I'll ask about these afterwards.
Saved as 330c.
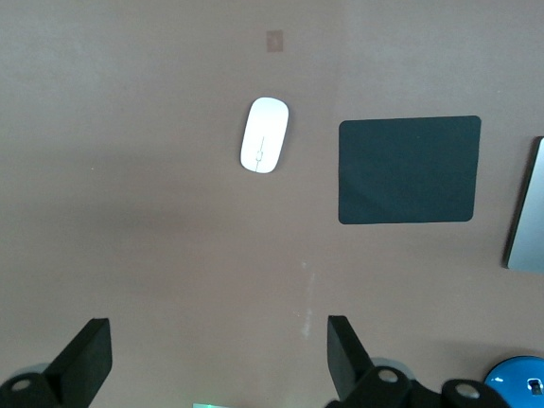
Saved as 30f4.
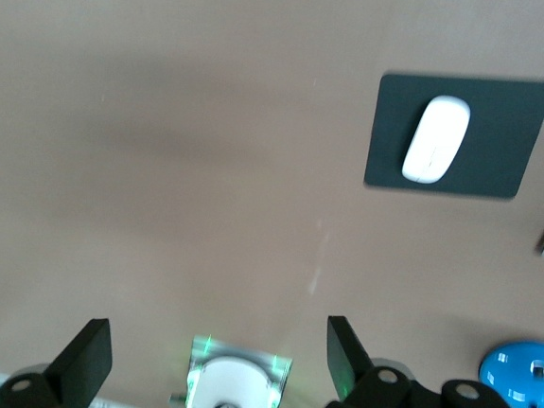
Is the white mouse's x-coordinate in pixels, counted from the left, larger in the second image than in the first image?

yes

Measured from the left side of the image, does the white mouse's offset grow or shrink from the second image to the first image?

shrink

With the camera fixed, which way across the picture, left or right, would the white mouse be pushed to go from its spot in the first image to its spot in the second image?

right

